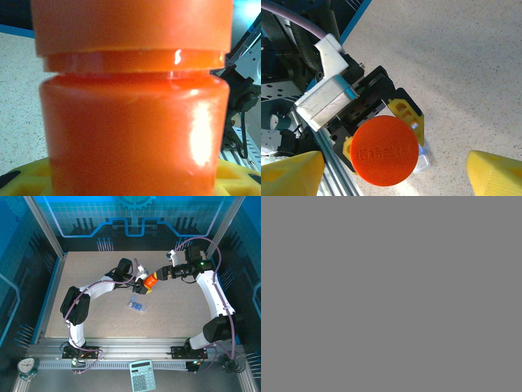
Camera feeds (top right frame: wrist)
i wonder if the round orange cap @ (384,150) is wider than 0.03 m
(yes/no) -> yes
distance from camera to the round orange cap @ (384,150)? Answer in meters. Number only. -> 0.113
